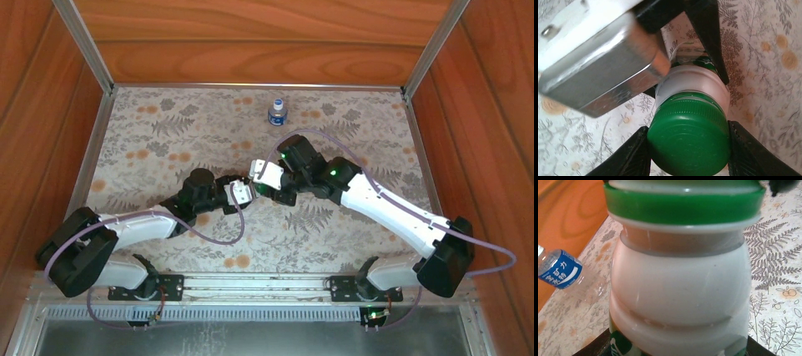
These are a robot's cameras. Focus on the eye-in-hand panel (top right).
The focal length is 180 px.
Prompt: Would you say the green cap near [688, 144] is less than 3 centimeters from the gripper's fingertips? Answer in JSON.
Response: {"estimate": true}

